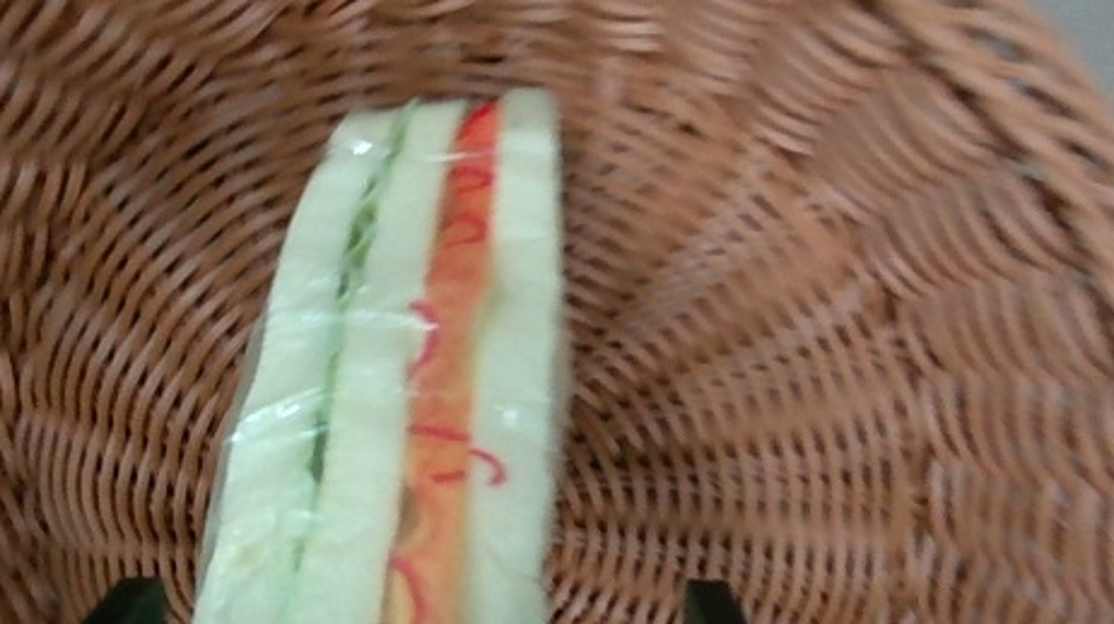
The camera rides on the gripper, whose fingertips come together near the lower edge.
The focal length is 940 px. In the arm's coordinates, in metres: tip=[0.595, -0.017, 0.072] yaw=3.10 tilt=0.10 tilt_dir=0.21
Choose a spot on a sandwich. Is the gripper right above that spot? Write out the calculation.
Sandwich: at (401, 509)
Going straight down, the gripper lands at: (431, 600)
Error right in the image ≈ 0.000 m
Error up in the image ≈ 0.028 m
Image right, in the arm's axes = (cos(yaw), sin(yaw)) = (cos(3.10), sin(3.10)) = (-0.999, 0.042)
Image up, in the arm's axes = (-sin(yaw), cos(yaw)) = (-0.042, -0.999)
Move = error right * image right + error up * image up = 0.000 * (-0.999, 0.042) + 0.028 * (-0.042, -0.999) = (-0.001, -0.028) m
New position = tip + move = (0.595, -0.017) + (-0.001, -0.028) = (0.594, -0.045) m
Length of the move = sqrt((-0.001)^2 + (-0.028)^2) = 0.028 m
Lined up (within 0.02 m)? 0.028 >= 0.02, so no
